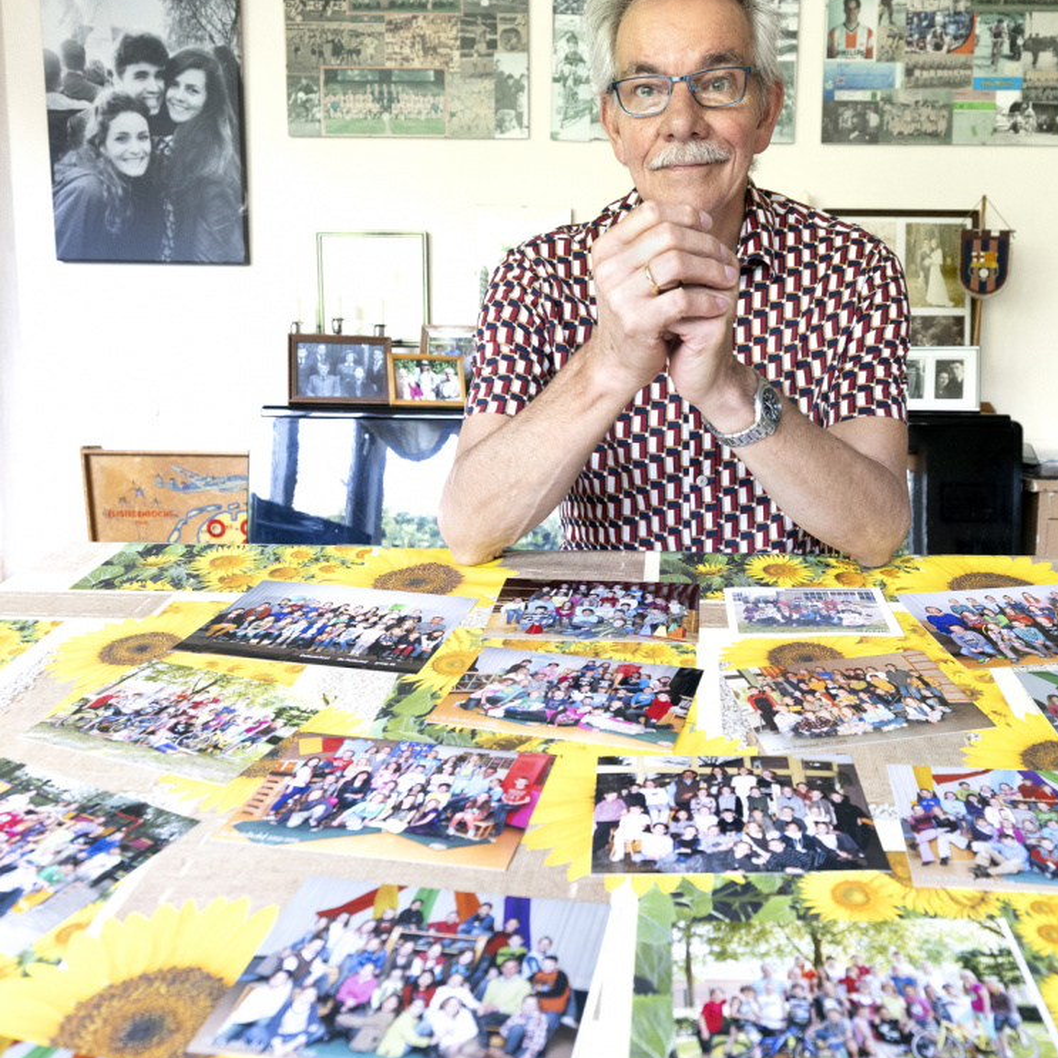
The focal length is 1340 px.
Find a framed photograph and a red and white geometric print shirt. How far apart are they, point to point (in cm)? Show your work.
Framed photograph: pixel (141, 101), depth ≈ 258.0 cm
Red and white geometric print shirt: pixel (660, 436), depth ≈ 152.2 cm
Difference across the image ≈ 121.0 cm
Depth difference = 258.0 − 152.2 = 105.8 cm
Total distance = √(difference across the image² + depth difference²) = √(121.0² + 105.8²) = 160.7 cm
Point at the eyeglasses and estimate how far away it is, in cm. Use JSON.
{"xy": [697, 84], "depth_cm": 139.9}
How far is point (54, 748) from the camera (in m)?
0.93
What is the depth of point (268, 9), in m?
2.54
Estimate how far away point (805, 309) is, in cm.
155.1
